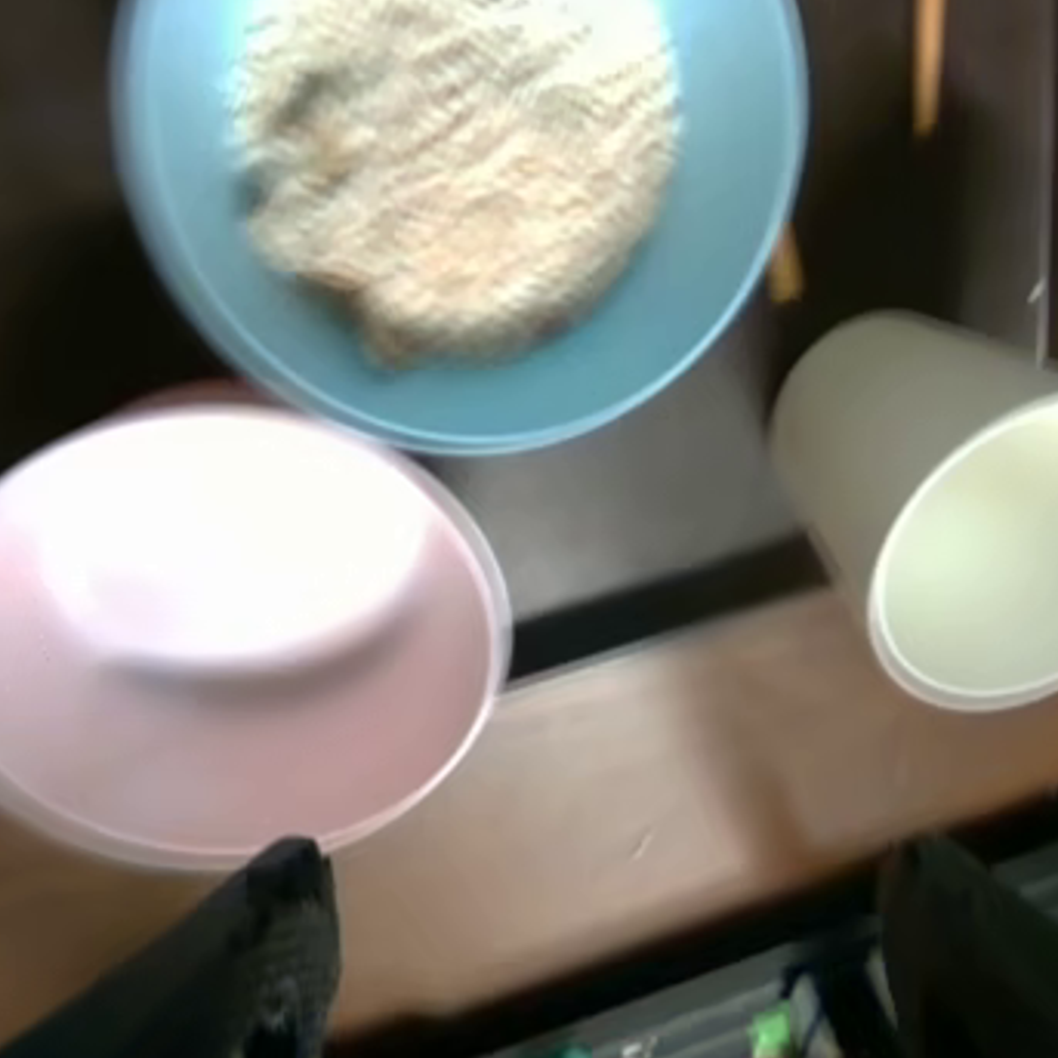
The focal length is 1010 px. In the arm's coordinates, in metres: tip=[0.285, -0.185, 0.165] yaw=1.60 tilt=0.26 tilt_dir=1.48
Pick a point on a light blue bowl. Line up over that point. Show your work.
Light blue bowl: at (445, 408)
Where the gripper would land: (436, 407)
Error right in the picture ≈ 0.002 m
Error up in the picture ≈ -0.001 m
Picture right, in the arm's axes = (cos(yaw), sin(yaw)) = (cos(1.60), sin(1.60)) = (-0.029, 1.000)
Picture up, in the arm's axes = (-sin(yaw), cos(yaw)) = (-1.000, -0.029)
Move = error right · picture right + error up · picture up = 0.002 · (-0.029, 1.000) + (-0.001) · (-1.000, -0.029) = (0.001, 0.002) m
New position = tip + move = (0.285, -0.185) + (0.001, 0.002) = (0.286, -0.183) m
Length of the move = √(0.001² + 0.002²) = 0.002 m
Lined up to begin with (within 0.02 m)? 0.002 < 0.02, so yes
